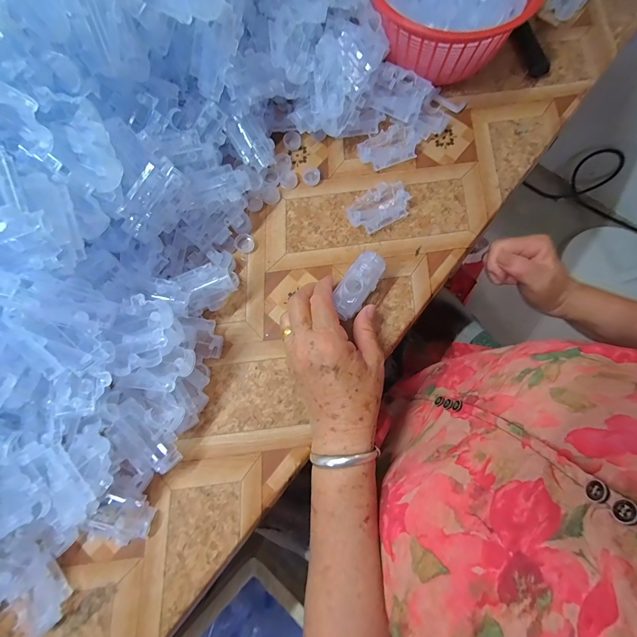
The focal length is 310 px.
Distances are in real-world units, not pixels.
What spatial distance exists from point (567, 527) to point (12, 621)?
16.77 inches

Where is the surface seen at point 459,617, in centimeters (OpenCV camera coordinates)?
(7.7, 16.3, 17.0)

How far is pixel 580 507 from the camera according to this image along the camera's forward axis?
0.542ft

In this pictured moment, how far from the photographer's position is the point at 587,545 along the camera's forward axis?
15.3cm

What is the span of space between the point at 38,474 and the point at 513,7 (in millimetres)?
632

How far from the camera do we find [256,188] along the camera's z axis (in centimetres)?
35.3

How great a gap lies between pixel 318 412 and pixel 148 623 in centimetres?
22.7

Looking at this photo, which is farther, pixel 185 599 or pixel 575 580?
pixel 185 599

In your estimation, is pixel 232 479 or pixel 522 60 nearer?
pixel 232 479

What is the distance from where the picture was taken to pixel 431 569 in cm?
19.6

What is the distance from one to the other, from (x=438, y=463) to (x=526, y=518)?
68 mm

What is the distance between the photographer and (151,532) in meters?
0.278

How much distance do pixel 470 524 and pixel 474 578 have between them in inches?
1.11

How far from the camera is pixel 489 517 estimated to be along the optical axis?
0.195 m

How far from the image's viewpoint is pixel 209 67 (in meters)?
0.293

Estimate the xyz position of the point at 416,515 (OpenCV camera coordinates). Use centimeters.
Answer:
(7.1, 14.3, 22.5)

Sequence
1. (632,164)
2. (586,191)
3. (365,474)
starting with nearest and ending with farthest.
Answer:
(365,474), (632,164), (586,191)

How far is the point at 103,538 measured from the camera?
0.275 meters

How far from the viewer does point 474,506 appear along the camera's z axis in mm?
205

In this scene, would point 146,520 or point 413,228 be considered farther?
point 413,228

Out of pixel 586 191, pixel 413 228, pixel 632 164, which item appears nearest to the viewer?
pixel 413 228

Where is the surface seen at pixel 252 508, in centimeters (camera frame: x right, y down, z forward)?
(-6.0, 17.3, 28.3)

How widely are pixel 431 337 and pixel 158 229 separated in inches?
15.26
